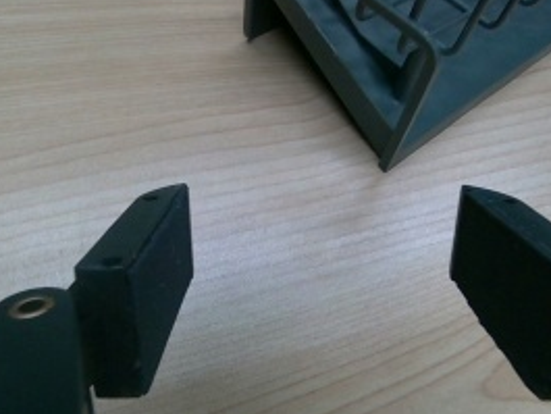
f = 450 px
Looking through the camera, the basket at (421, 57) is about 0.164 m away.
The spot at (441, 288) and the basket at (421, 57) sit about 0.085 m from each other.
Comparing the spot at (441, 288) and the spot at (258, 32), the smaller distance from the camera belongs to the spot at (441, 288).
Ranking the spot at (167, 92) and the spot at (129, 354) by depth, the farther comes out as the spot at (167, 92).
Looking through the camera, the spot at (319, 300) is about 0.156 m away.
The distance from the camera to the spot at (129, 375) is 0.074 m.
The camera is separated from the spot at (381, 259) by 0.166 m.
